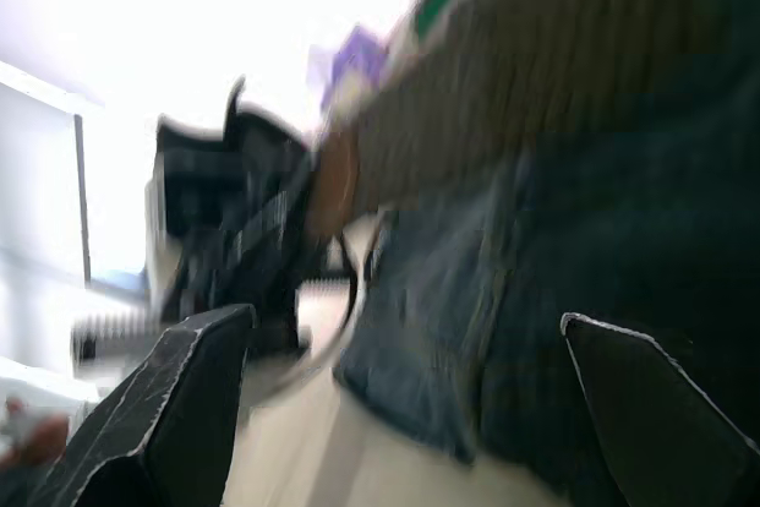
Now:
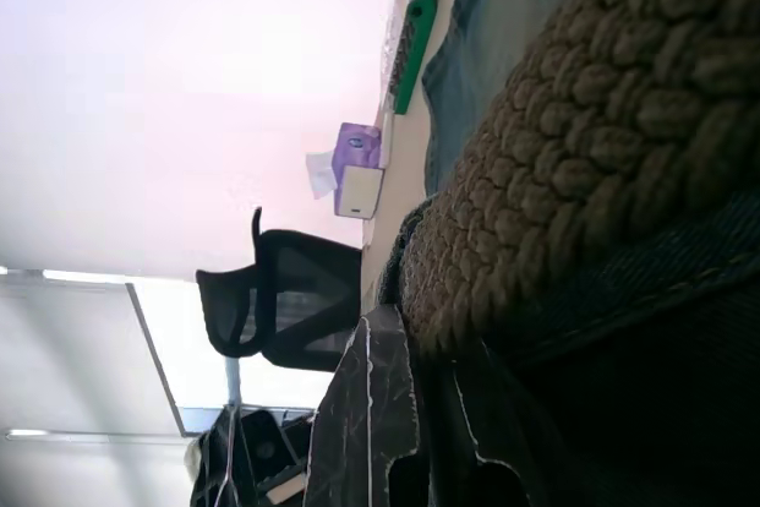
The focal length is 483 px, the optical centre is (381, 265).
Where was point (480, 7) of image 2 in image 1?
out of view
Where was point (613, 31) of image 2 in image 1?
on the gripper
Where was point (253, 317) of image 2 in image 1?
hidden
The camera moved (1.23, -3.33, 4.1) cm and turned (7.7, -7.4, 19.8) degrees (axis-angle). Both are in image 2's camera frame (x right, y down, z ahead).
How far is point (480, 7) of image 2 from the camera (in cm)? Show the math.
Match in image 1: out of view, so can't triangulate
Depth by eye: about 32.9 cm
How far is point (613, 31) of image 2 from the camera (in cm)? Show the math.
Match in image 1: it moves with the camera, so can't triangulate
Depth by eye: about 6.2 cm
